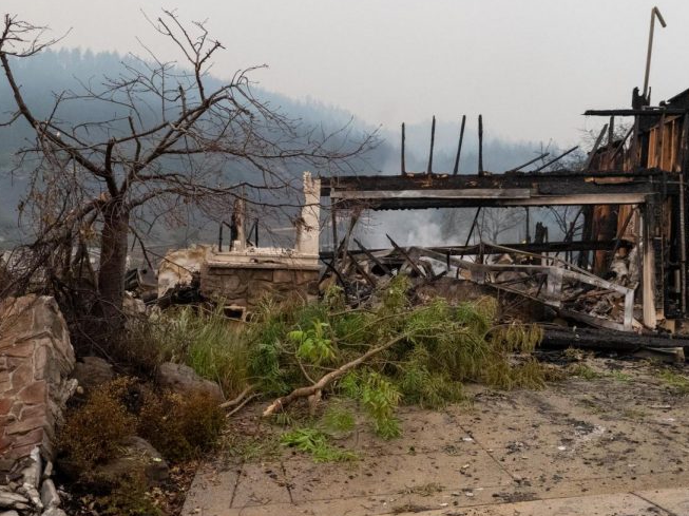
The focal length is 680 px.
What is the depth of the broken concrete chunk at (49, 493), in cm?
433.6
